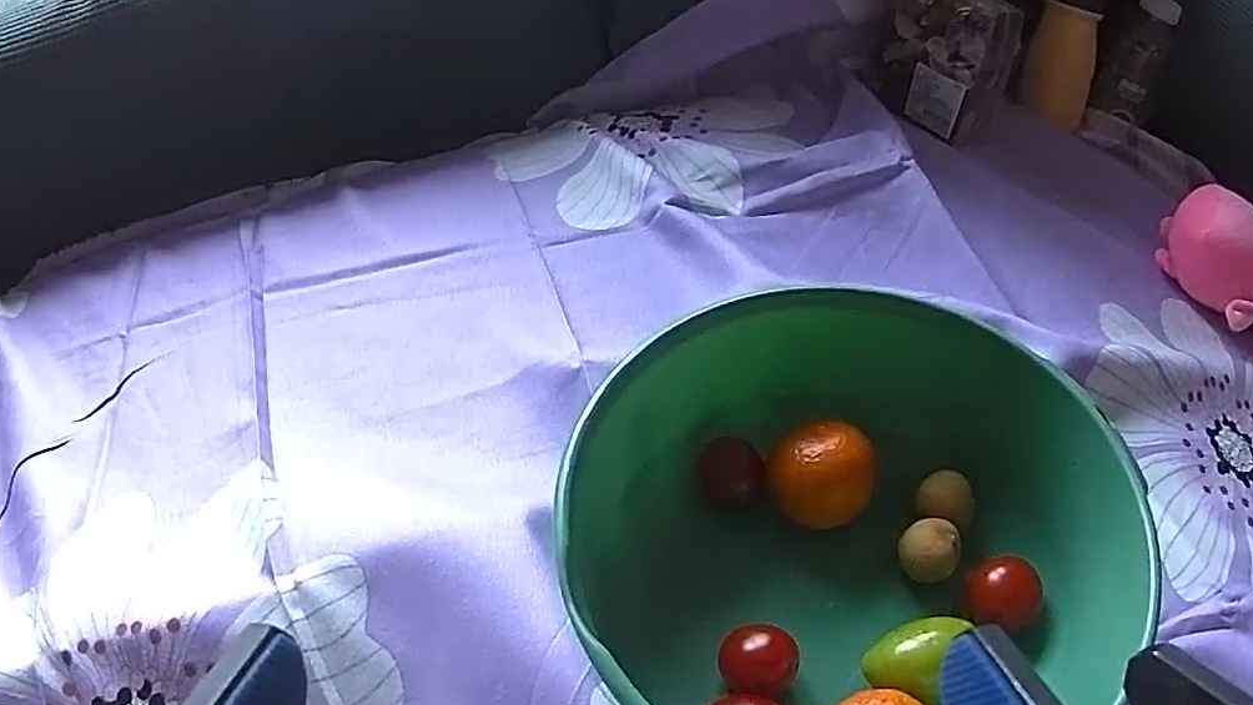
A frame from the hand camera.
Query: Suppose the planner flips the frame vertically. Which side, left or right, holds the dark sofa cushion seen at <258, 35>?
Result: Left.
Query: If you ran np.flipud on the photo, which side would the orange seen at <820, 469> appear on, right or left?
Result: Right.
